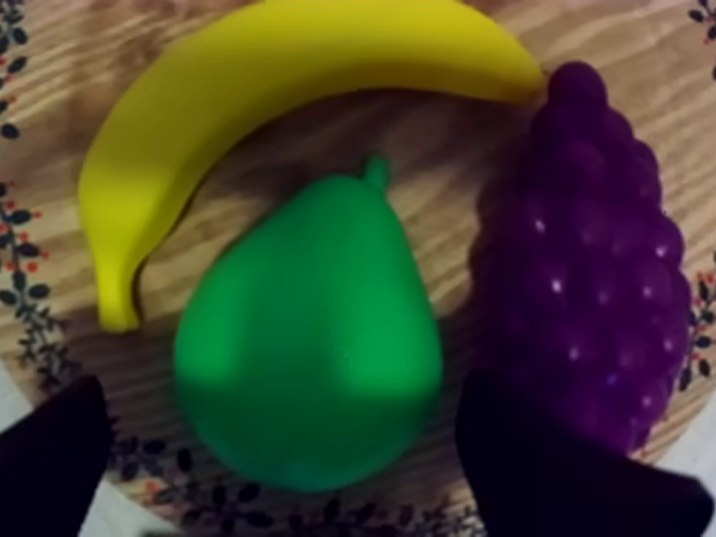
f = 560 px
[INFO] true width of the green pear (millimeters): 60
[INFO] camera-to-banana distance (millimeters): 136
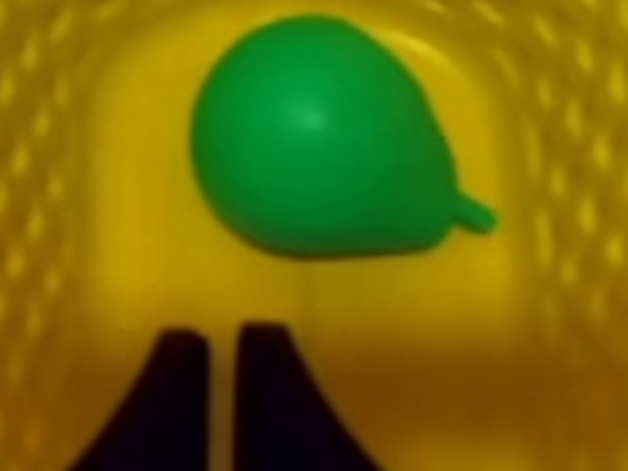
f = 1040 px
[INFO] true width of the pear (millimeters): 61
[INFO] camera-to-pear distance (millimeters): 249
